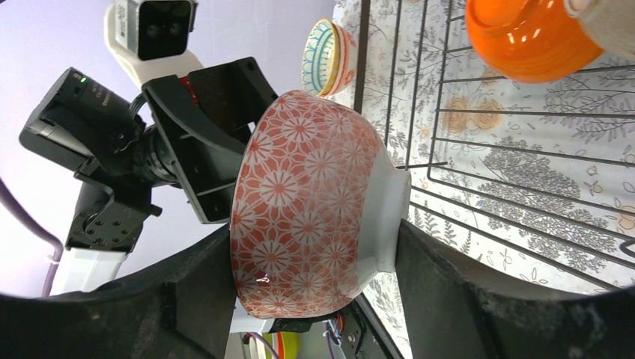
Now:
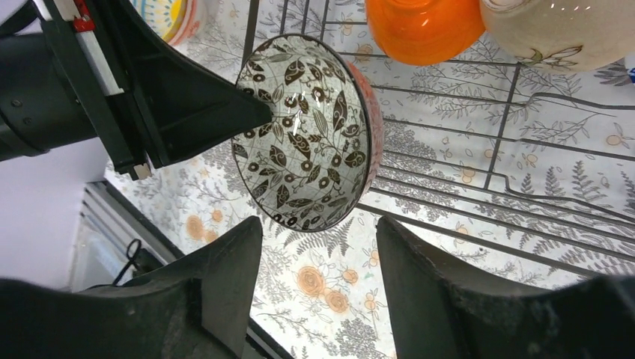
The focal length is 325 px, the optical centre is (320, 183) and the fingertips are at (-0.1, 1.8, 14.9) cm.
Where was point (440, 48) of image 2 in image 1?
[563, 61]
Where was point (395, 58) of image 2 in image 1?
[511, 79]
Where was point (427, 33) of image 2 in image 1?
[534, 49]
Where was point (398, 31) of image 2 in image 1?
[503, 52]
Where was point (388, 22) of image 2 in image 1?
[487, 45]
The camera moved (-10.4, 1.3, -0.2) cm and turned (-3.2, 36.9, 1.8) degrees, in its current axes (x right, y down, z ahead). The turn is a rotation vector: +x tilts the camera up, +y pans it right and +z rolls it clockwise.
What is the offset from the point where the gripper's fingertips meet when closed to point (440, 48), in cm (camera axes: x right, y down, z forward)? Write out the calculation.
Same point in image 1: (563, 61)
Lens distortion: small
Corrected for the turn = (563, 61) rotated by (3.2, -36.9, -1.8) degrees = (318, 63)
Shift in x = 318 − 440 = -122 px
Pixels from centre = 318 − 320 = -2 px
Depth = (focal length × move right − pixels from centre × move ahead) ÷ shift = (325 × (-10.4) − (-2) × (-0.2)) ÷ (-122) = (-3380 − 0.4) ÷ (-122) = -3380.4 ÷ (-122) = 27.7 cm
Right of the camera = (x − centre x) × depth ÷ focal length = (440 − 320) × 27.7 ÷ 325 = 10.2 cm
Down from the camera = (y − centre y) × depth ÷ focal length = (48 − 183) × 27.7 ÷ 325 = -11.5 cm
From the fingertips = (right, down, depth) − fingertips = (10.2, -11.5, 27.7) − (-0.1, 1.8, 14.9) = (10.3, -13.3, 12.8) cm
If I closed now, would that point be between the fingertips? no
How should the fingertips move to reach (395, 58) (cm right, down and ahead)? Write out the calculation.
Same point in image 1: (511, 79)
Lens distortion: small
Corrected for the turn = (511, 79) rotated by (3.2, -36.9, -1.8) degrees = (281, 71)
Shift in x = 281 − 395 = -114 px
Pixels from centre = 281 − 320 = -39 px
Depth = (focal length × move right − pixels from centre × move ahead) ÷ shift = (325 × (-10.4) − (-39) × (-0.2)) ÷ (-114) = (-3380 − 7.8) ÷ (-114) = -3387.8 ÷ (-114) = 29.7 cm
Right of the camera = (x − centre x) × depth ÷ focal length = (395 − 320) × 29.7 ÷ 325 = 6.9 cm
Down from the camera = (y − centre y) × depth ÷ focal length = (58 − 183) × 29.7 ÷ 325 = -11.4 cm
From the fingertips = (right, down, depth) − fingertips = (6.9, -11.4, 29.7) − (-0.1, 1.8, 14.9) = (7.0, -13.2, 14.8) cm
If I closed now, would that point be between the fingertips? no
